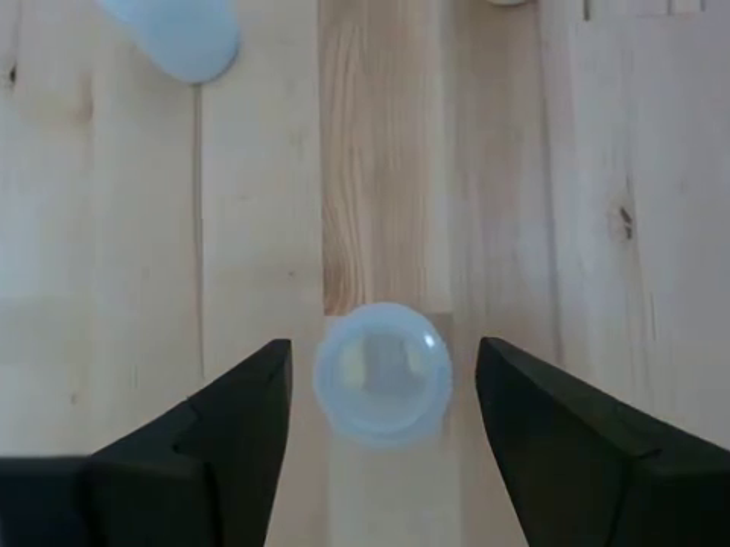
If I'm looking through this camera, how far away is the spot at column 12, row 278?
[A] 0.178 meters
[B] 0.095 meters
A
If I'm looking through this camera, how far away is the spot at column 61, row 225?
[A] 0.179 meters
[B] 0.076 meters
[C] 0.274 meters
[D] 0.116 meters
A
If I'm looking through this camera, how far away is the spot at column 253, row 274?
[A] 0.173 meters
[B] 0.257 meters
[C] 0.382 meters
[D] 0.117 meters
A
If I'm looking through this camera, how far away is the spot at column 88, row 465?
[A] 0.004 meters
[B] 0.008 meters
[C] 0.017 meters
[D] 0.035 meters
D
